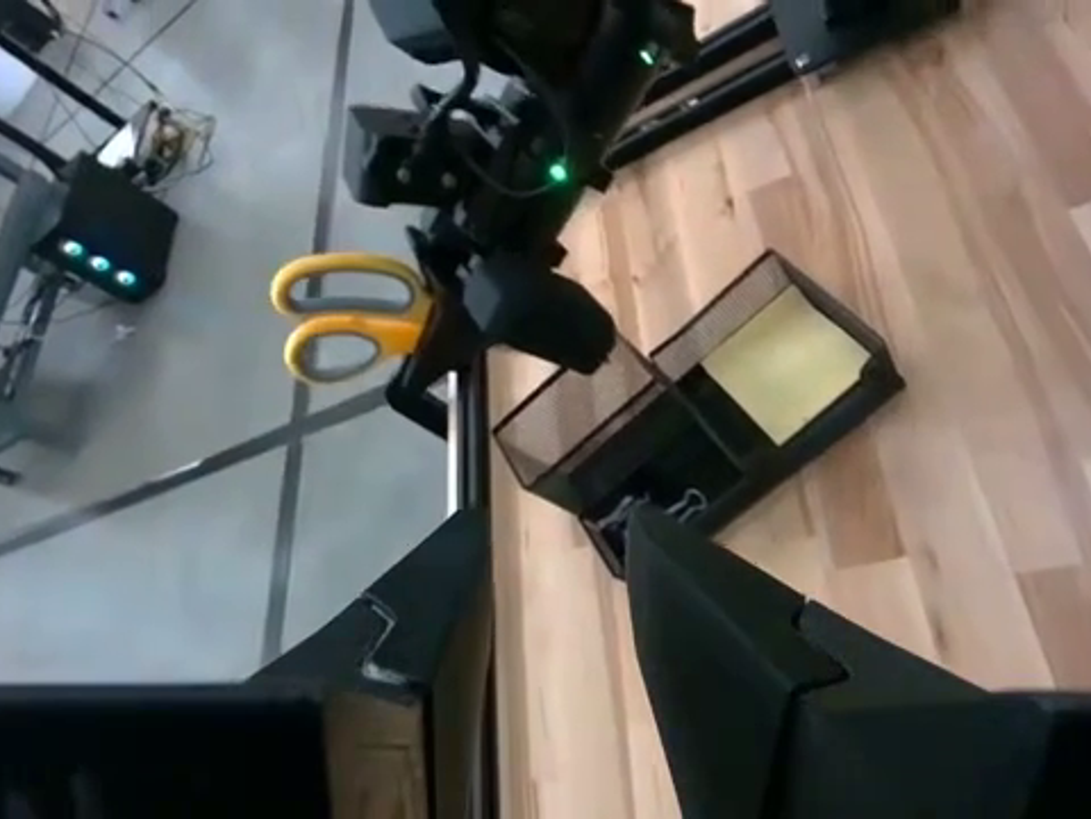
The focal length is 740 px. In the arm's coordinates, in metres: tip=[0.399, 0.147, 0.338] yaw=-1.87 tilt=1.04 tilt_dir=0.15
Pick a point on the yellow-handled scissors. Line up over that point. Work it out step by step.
Yellow-handled scissors: at (346, 315)
Spot straight below the gripper: (967, 751)
Offset right in the image ≈ -0.192 m
Offset up in the image ≈ 0.200 m
Image right, in the arm's axes = (cos(yaw), sin(yaw)) = (cos(-1.87), sin(-1.87)) = (-0.295, -0.956)
Image up, in the arm's axes = (-sin(yaw), cos(yaw)) = (0.956, -0.295)
Move = offset right · image right + offset up · image up = -0.192 · (-0.295, -0.956) + 0.200 · (0.956, -0.295) = (0.248, 0.125) m
New position = tip + move = (0.399, 0.147) + (0.248, 0.125) = (0.647, 0.272) m
Length of the move = √(0.248² + 0.125²) = 0.278 m
Already lined up (within 0.02 m)? 0.278 ≥ 0.02, so no
